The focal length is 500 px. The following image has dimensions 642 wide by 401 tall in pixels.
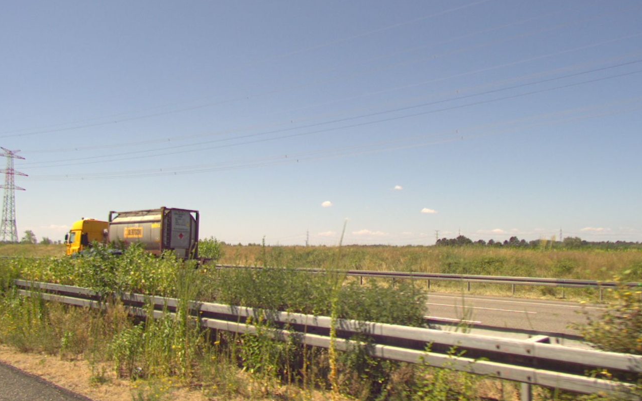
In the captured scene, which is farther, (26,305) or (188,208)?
(188,208)

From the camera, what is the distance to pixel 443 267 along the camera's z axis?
27220 millimetres

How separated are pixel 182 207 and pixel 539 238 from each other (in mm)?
18764

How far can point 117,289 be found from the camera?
727 cm

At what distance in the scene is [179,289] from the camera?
6790 millimetres

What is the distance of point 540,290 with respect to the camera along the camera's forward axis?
22700mm

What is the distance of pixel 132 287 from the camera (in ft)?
23.5

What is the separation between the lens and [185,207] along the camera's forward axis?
88.4 ft

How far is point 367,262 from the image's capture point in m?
30.5

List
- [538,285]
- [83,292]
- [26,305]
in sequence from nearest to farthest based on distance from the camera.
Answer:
[83,292] → [26,305] → [538,285]

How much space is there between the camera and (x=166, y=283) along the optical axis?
7.05 m

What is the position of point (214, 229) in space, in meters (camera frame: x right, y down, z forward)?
(-6.11, 1.61, 28.56)

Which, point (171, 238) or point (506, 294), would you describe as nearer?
point (506, 294)

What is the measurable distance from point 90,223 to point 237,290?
30831 millimetres

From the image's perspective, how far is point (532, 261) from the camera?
25.3m

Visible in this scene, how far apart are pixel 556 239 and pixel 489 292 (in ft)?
19.2

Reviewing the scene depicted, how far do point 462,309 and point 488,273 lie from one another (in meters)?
22.4

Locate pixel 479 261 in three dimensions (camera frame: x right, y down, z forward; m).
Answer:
(8.27, 3.13, 26.41)

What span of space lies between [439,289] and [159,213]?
16125 millimetres

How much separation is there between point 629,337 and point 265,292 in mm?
3941

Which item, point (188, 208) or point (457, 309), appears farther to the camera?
point (188, 208)

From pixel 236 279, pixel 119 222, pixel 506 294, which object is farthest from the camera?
pixel 119 222

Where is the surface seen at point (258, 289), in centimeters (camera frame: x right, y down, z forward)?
(-73, 99, 573)
